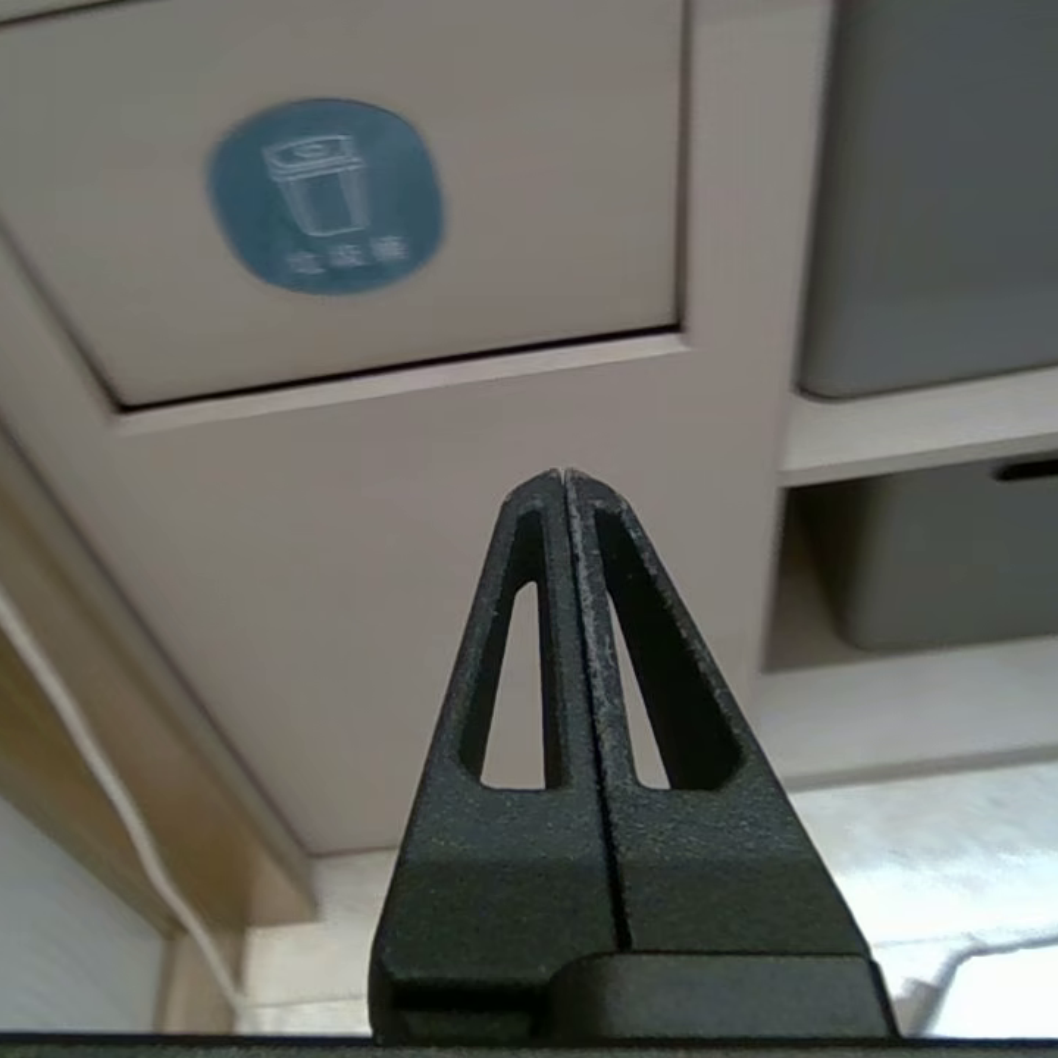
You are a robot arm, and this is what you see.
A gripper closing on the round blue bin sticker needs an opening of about 10 cm.
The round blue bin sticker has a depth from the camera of 40 cm.
